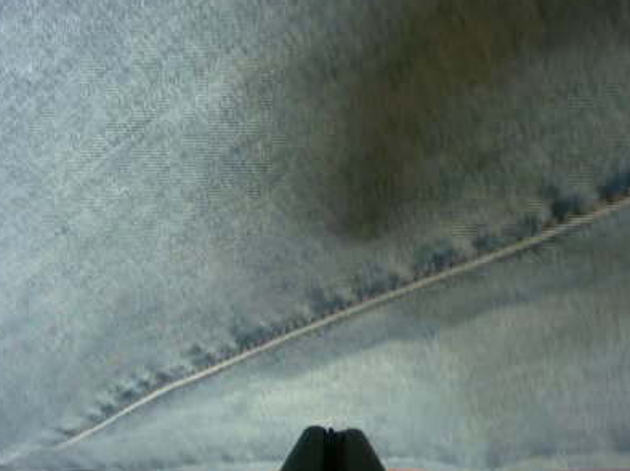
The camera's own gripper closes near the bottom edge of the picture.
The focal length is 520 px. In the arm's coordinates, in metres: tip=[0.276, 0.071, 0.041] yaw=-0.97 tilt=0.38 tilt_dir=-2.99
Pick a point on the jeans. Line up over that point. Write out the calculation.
Jeans: at (435, 213)
Spot straight below the gripper: (367, 268)
Error right in the picture ≈ 0.014 m
Error up in the picture ≈ 0.019 m
Picture right, in the arm's axes = (cos(yaw), sin(yaw)) = (cos(-0.97), sin(-0.97)) = (0.565, -0.825)
Picture up, in the arm's axes = (-sin(yaw), cos(yaw)) = (0.825, 0.565)
Move = error right × picture right + error up × picture up = 0.014 × (0.565, -0.825) + 0.019 × (0.825, 0.565) = (0.024, -0.001) m
New position = tip + move = (0.276, 0.071) + (0.024, -0.001) = (0.300, 0.070) m
Distance to move = √(0.024² + (-0.001)²) = 0.024 m
Lined up to begin with (within 0.02 m)? 0.024 ≥ 0.02, so no
